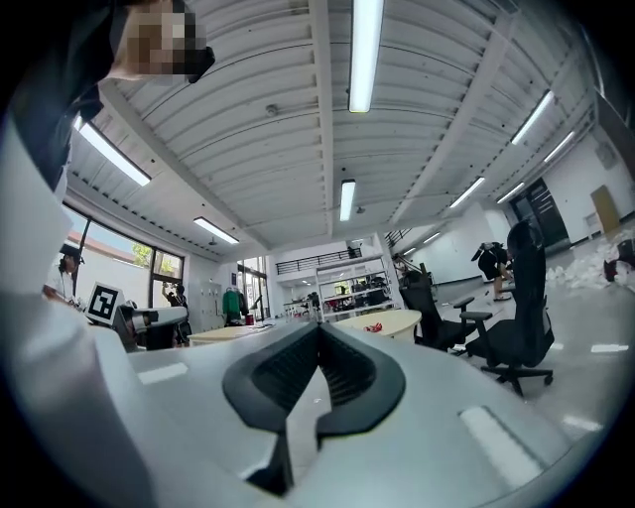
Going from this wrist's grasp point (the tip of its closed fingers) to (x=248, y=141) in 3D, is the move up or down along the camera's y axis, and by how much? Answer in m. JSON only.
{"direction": "up", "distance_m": 1.321}

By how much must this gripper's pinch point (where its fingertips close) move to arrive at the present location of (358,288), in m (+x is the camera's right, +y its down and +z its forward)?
(0.996, 1.002, 3.818)

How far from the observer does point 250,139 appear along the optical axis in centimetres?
141.2

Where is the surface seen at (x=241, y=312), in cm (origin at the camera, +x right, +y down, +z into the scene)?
(-288.7, 224.9, 475.6)

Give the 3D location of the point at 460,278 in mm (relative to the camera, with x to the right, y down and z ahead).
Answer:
(4980, 1043, 4189)

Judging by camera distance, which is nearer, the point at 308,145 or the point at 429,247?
the point at 308,145

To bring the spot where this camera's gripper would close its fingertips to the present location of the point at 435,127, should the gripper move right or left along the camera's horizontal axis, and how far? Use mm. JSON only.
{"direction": "right", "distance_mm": 1613}

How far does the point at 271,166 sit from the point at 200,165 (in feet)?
3.164

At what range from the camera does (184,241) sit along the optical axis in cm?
301.4

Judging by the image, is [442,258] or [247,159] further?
[442,258]

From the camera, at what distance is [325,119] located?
1.229 metres

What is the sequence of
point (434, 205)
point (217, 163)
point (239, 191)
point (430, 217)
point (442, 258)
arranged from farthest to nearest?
1. point (442, 258)
2. point (430, 217)
3. point (434, 205)
4. point (239, 191)
5. point (217, 163)

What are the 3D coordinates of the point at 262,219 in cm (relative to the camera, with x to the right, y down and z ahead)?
(-130.4, -64.7, 310.4)

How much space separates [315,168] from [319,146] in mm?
377

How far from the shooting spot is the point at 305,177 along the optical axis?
7.216ft

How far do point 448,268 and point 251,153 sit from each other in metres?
6.730

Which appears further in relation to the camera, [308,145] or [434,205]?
[434,205]

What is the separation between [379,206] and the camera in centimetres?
347.0

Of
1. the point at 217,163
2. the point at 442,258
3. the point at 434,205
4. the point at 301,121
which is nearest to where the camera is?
the point at 301,121

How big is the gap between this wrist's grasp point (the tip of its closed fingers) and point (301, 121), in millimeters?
1931

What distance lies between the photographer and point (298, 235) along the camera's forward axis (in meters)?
4.216

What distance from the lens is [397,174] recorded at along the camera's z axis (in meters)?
2.412

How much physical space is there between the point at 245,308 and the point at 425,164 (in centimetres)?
647.6

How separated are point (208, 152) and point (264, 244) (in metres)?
2.833

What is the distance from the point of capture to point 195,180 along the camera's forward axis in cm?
163.7

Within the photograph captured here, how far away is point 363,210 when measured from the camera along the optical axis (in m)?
2.797

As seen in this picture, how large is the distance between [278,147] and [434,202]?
4.179m
